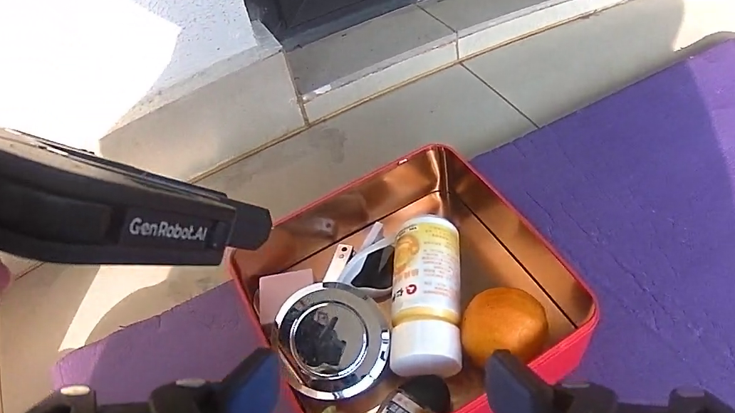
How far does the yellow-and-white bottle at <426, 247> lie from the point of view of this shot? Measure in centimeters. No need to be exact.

35 centimeters, roughly.

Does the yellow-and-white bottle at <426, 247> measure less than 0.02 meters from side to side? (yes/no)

no

